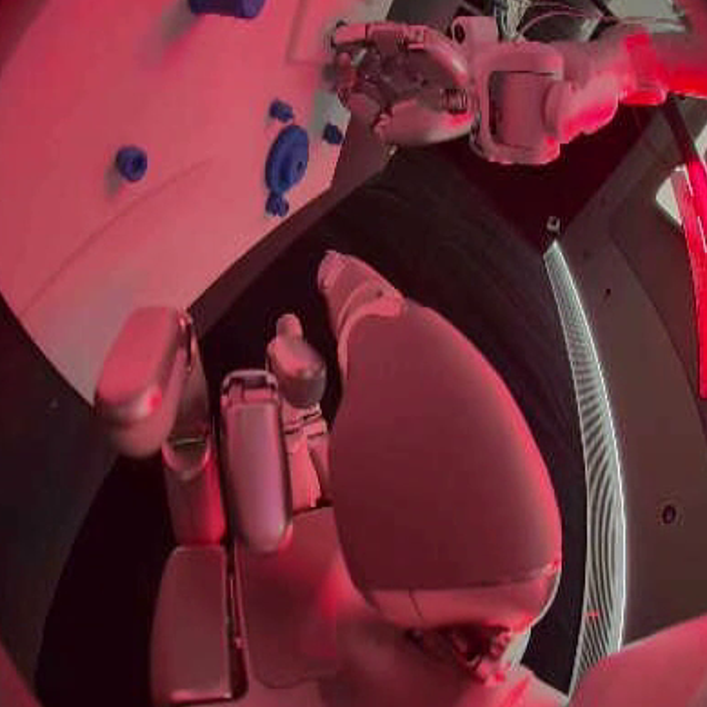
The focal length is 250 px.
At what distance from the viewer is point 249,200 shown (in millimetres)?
210

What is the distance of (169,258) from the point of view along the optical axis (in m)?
0.147

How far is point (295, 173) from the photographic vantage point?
225 millimetres

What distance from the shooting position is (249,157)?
17.5cm

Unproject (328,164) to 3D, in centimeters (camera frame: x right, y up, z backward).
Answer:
(-3.9, 22.6, -32.3)

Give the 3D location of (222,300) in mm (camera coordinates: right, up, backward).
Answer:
(-155, 50, -263)

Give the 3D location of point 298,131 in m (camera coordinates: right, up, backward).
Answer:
(-0.054, 0.175, -0.200)

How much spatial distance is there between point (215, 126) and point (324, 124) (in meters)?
0.171

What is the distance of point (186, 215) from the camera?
14.3 centimetres

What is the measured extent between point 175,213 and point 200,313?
113 mm

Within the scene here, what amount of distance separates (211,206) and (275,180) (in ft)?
0.245

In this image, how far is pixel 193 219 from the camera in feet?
0.501

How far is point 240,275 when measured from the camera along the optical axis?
0.901ft

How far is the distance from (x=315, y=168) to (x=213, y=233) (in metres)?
0.177

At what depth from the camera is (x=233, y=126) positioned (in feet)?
0.454

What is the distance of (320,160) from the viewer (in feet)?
0.977

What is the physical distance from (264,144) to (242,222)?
66 millimetres
